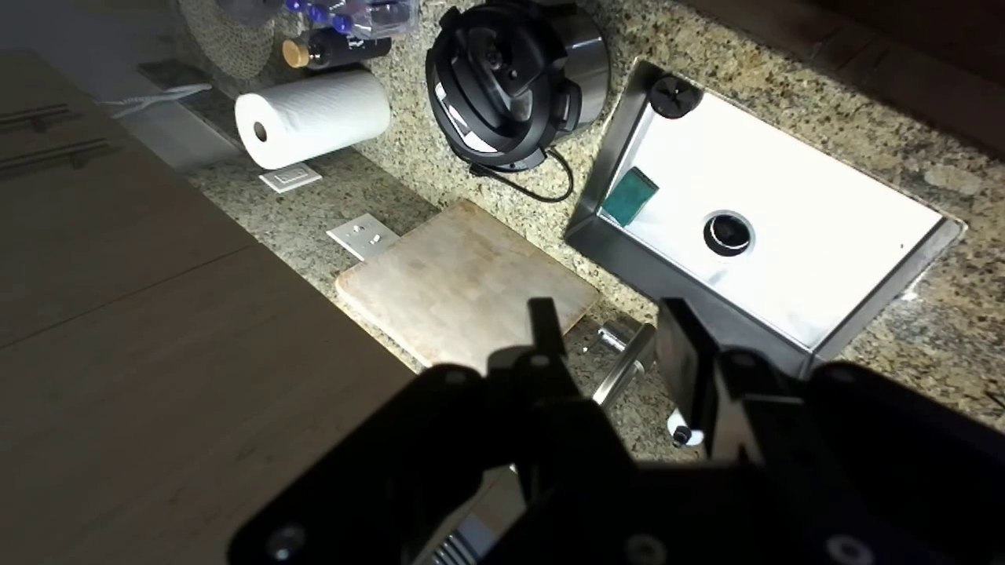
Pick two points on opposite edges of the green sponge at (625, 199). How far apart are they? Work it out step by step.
Real size ≈ 10.9 cm
Edges: (611, 217), (645, 176)
Size in pixels = √((645 − 611)² + (217 − 176)²) = 53 px
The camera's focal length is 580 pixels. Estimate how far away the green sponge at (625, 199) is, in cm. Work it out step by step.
Depth = focal length × real size / size in pixels = 580 × 10.9 / 53 = 119.3 cm
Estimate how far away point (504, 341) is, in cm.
103.1
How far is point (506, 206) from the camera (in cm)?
121.9
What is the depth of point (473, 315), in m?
1.056
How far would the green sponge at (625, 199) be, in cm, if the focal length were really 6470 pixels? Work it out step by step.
Depth = focal length × real size / size in pixels = 6470 × 10.9 / 53 = 1330.6 cm
